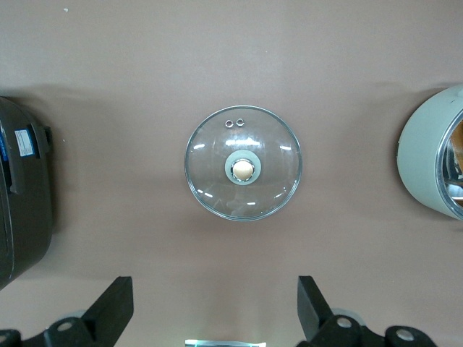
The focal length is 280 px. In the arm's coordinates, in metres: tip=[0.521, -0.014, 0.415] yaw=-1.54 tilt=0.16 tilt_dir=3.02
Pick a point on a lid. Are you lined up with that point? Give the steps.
Lid: pixel (243, 158)
Spot straight below the gripper: (233, 159)
Error right in the image ≈ 0.020 m
Error up in the image ≈ 0.002 m
Image right, in the arm's axes = (cos(yaw), sin(yaw)) = (cos(-1.54), sin(-1.54)) = (0.031, -1.000)
Image up, in the arm's axes = (-sin(yaw), cos(yaw)) = (1.000, 0.031)
Move = error right × image right + error up × image up = 0.020 × (0.031, -1.000) + 0.002 × (1.000, 0.031) = (0.003, -0.020) m
Goal = tip + move = (0.521, -0.014) + (0.003, -0.020) = (0.524, -0.034) m
Length of the move = √(0.003² + (-0.020)²) = 0.02022 m
Lined up (within 0.02 m)? 0.02022 ≥ 0.02, so no
